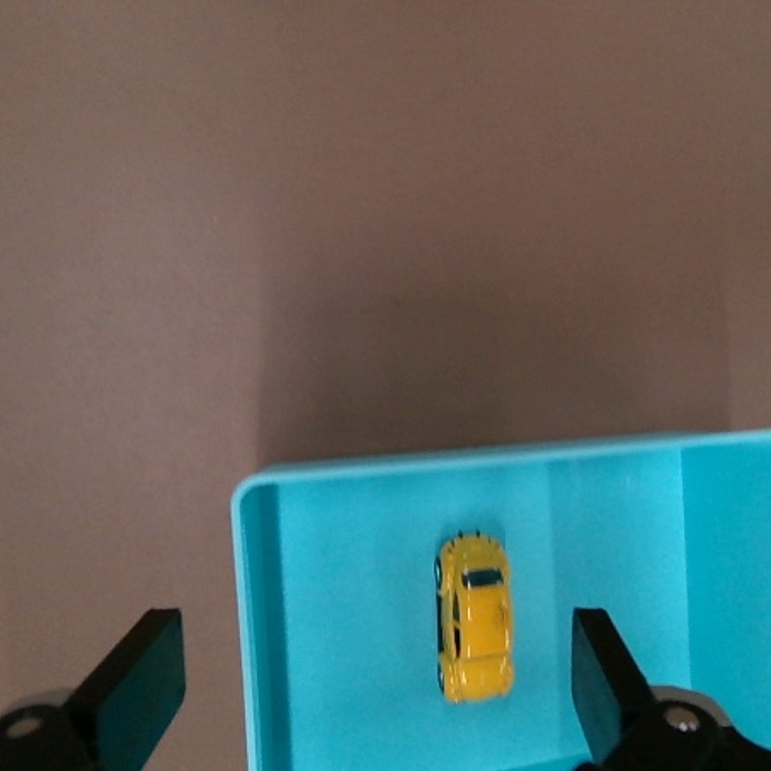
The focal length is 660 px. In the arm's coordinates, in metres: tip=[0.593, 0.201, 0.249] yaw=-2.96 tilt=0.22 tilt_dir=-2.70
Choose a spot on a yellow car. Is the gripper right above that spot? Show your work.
Yellow car: pixel (470, 564)
Going straight down, the gripper lands at: (318, 461)
Gap right in the picture: about 0.089 m
Gap up in the picture: about -0.063 m
Picture right, in the arm's axes = (cos(yaw), sin(yaw)) = (cos(-2.96), sin(-2.96)) = (-0.984, -0.181)
Picture up, in the arm's axes = (-sin(yaw), cos(yaw)) = (0.181, -0.984)
Move = gap right * picture right + gap up * picture up = 0.089 * (-0.984, -0.181) + (-0.063) * (0.181, -0.984) = (-0.099, 0.046) m
Target = tip + move = (0.593, 0.201) + (-0.099, 0.046) = (0.494, 0.247) m
Distance to move = sqrt((-0.099)^2 + 0.046^2) = 0.109 m
Lined up (within 0.02 m)? 0.109 >= 0.02, so no
